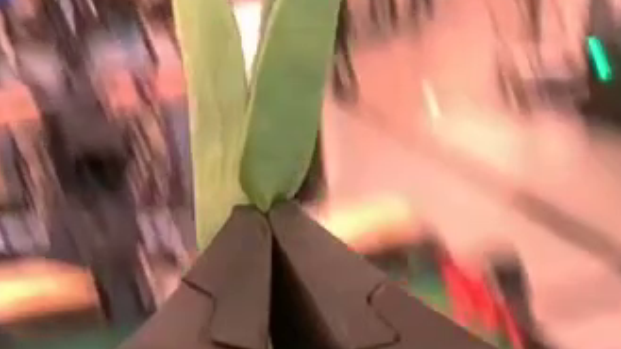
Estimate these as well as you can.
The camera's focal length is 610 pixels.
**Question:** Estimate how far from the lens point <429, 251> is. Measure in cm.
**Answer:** 76.1

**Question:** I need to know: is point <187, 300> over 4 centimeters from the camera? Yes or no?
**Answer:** Yes.

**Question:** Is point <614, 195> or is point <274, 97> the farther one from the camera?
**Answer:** point <614, 195>

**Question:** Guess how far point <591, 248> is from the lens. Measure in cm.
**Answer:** 241.4

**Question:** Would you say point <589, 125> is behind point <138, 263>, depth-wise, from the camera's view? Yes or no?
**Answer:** Yes.

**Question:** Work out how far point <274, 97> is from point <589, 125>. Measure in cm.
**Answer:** 372.1

